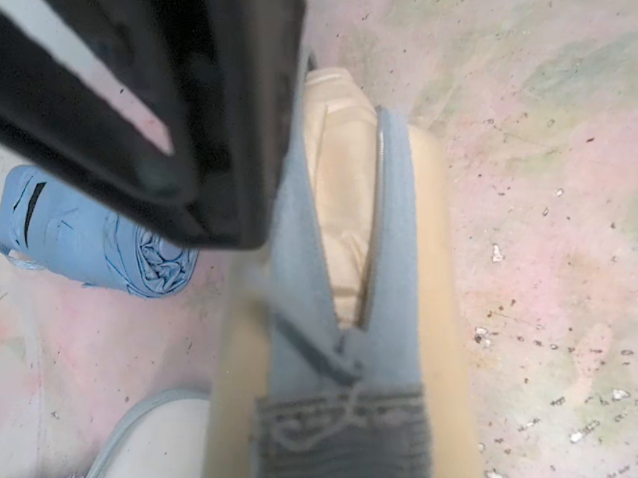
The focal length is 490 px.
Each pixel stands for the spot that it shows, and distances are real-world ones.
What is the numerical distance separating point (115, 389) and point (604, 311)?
246mm

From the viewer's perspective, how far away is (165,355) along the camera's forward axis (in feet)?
0.86

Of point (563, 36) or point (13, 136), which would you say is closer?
point (13, 136)

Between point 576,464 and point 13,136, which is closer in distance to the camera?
point 13,136

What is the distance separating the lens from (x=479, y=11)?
22.8 cm

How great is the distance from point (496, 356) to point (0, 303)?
33.1cm

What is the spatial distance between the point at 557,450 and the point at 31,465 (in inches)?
11.62

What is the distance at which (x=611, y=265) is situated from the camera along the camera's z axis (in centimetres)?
17.6

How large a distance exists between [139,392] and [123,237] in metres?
0.08

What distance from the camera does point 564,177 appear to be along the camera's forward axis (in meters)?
0.19

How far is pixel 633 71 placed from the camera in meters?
0.19

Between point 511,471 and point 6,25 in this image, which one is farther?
point 511,471

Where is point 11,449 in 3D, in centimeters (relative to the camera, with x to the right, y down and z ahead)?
(-19.4, 12.6, 30.3)

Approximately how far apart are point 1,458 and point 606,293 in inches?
13.86

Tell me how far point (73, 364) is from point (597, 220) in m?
0.29

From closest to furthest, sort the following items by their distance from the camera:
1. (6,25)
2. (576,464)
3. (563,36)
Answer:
(6,25)
(576,464)
(563,36)

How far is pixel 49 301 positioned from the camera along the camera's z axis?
32.0cm

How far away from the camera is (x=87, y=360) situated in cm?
29.0

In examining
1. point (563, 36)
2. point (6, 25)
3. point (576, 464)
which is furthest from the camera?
point (563, 36)

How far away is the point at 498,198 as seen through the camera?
20.1 centimetres

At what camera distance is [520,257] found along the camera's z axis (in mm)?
191

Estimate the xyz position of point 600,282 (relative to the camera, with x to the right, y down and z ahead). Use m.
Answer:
(0.103, 0.016, 0.176)

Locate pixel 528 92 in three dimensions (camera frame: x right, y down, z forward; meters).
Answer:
(0.086, -0.055, 0.208)
